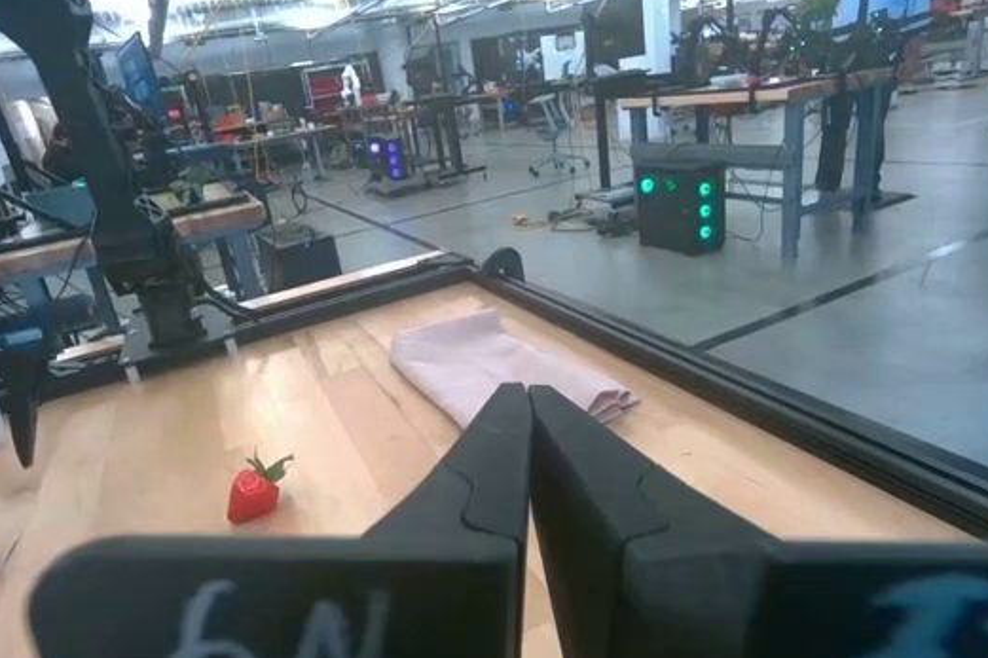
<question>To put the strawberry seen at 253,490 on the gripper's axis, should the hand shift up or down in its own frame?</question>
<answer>Down</answer>
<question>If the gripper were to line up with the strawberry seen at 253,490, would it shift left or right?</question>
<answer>Left</answer>
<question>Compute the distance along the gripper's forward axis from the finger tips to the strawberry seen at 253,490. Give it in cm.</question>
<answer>24.6 centimeters</answer>
